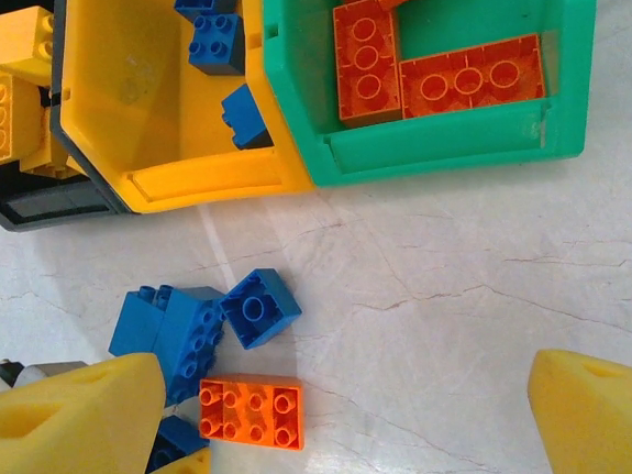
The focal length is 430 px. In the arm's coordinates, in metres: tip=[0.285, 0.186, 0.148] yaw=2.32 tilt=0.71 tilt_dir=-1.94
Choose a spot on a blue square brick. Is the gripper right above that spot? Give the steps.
Blue square brick: pixel (259, 307)
Where the gripper would land: (440, 322)
Offset right in the picture ≈ -0.097 m
Offset up in the picture ≈ 0.008 m
Picture right, in the arm's axes = (cos(yaw), sin(yaw)) = (cos(2.32), sin(2.32)) = (-0.681, 0.732)
Picture up, in the arm's axes = (-sin(yaw), cos(yaw)) = (-0.732, -0.681)
Move = offset right × picture right + offset up × picture up = -0.097 × (-0.681, 0.732) + 0.008 × (-0.732, -0.681) = (0.060, -0.076) m
Goal = tip + move = (0.285, 0.186) + (0.060, -0.076) = (0.345, 0.110) m
Distance to move = √(0.060² + (-0.076)²) = 0.097 m
Lined up (within 0.02 m)? 0.097 ≥ 0.02, so no
